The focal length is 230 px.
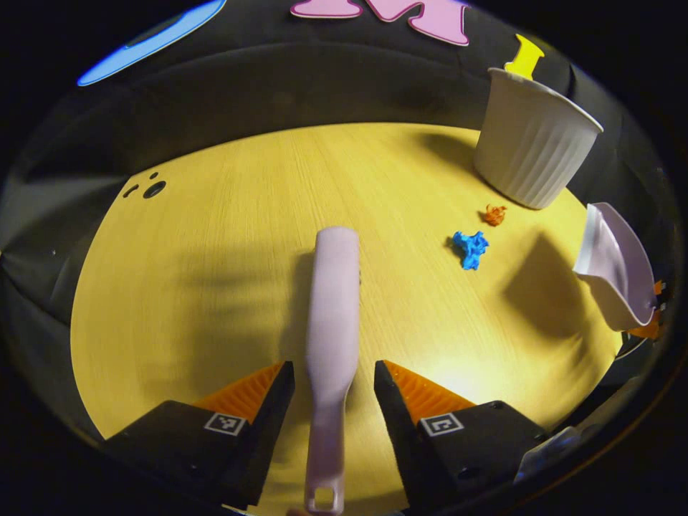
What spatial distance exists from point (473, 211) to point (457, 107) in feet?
1.145

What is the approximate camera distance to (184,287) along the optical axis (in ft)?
0.670

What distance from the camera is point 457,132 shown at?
17.73 inches

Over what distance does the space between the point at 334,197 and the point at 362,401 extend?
0.861 feet

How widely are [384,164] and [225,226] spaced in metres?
0.262

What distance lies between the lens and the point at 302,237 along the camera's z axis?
9.77 inches

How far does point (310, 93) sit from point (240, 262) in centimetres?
35.0

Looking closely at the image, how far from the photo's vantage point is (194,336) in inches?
6.94

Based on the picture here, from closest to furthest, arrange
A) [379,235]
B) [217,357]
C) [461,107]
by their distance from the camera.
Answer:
[217,357] → [379,235] → [461,107]

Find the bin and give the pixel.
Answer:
[534, 140]

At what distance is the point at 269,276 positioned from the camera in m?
0.218

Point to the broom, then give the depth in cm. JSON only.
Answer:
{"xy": [334, 301], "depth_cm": 14.4}

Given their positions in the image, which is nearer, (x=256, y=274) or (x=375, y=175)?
(x=256, y=274)

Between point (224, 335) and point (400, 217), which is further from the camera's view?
point (400, 217)

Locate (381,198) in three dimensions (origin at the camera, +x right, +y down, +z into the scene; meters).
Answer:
(0.050, -0.088, 0.291)

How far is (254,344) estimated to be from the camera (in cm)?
17.9

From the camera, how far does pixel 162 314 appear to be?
18.4 cm

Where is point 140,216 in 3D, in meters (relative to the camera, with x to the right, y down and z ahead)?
(-0.335, -0.082, 0.261)

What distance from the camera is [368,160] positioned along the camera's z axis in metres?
0.344
